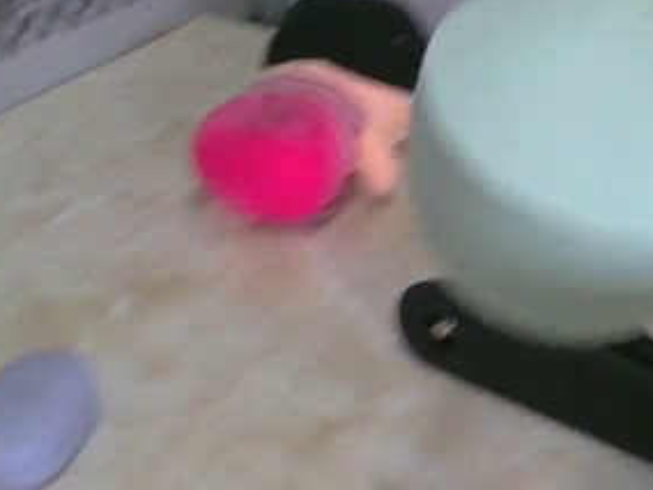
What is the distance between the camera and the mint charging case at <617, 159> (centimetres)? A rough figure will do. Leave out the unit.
8
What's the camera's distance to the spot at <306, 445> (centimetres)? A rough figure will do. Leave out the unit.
37
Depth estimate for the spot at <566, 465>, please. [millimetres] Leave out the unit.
356
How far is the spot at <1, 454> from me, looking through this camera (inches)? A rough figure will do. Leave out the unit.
14
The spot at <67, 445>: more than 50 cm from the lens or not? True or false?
False.
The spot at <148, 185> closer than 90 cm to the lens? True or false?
True.
